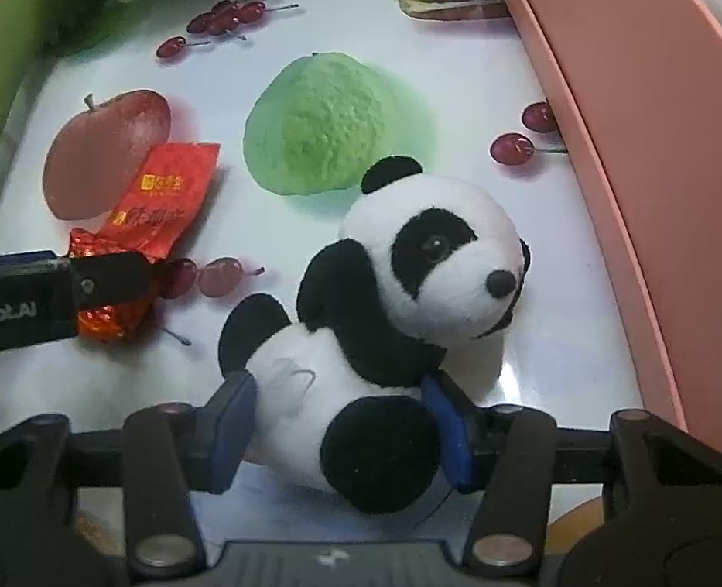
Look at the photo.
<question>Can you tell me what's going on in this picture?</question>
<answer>A dark gripper with blue pads is positioned around a black and white panda toy on a fruit-printed surface, with a shiny red packet to the left and a pink edge on the right.</answer>
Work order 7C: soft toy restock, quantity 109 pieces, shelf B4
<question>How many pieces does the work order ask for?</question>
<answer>109 pieces</answer>
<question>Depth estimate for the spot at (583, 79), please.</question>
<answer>7.6 inches</answer>
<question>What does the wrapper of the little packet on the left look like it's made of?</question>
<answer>It looks like shiny plastic or foil.</answer>
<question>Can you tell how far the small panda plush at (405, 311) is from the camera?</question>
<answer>5.5 inches</answer>
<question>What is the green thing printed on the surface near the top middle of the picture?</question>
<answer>It is a picture of a bumpy green fruit.</answer>
